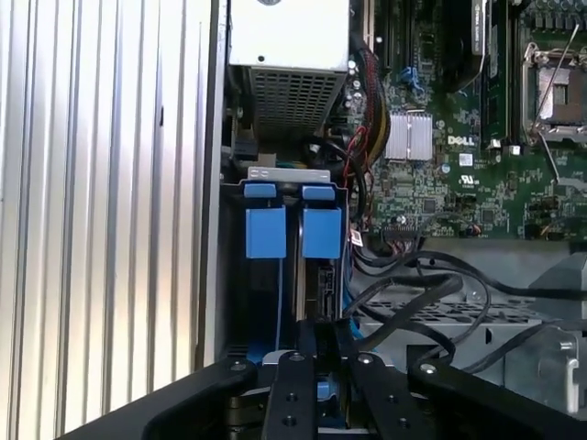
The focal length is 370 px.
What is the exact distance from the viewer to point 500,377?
257mm

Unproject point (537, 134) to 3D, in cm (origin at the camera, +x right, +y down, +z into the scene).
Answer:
(23.3, -8.6, 34.2)

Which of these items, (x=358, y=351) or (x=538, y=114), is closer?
(x=358, y=351)

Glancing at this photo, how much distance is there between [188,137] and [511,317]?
31.4cm

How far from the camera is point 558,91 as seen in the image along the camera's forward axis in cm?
35.1

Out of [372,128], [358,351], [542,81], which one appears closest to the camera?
[358,351]

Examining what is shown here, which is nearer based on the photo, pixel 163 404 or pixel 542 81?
pixel 163 404

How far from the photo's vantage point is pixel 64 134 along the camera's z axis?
325 mm

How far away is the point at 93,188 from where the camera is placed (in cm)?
32.6

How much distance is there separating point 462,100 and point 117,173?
33.0cm

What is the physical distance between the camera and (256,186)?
187 millimetres

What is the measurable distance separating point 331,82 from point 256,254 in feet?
0.339

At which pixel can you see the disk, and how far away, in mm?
(321,288), 198 mm

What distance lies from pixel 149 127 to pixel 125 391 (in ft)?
0.790

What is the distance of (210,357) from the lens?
177 mm

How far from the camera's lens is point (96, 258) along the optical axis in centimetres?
32.4

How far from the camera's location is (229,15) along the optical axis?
184mm

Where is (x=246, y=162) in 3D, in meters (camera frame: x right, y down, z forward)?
(-0.028, -0.037, 0.216)
